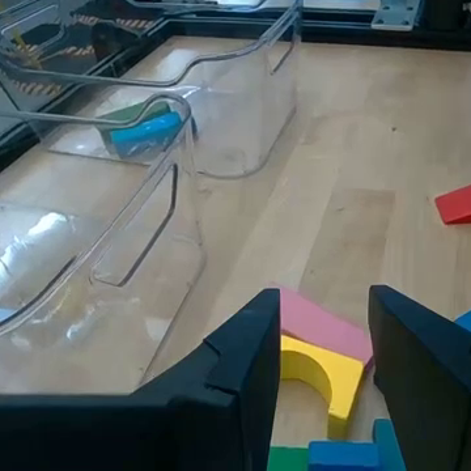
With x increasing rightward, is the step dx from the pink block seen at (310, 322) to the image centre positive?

no

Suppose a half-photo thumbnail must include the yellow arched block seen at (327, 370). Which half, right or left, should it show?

right

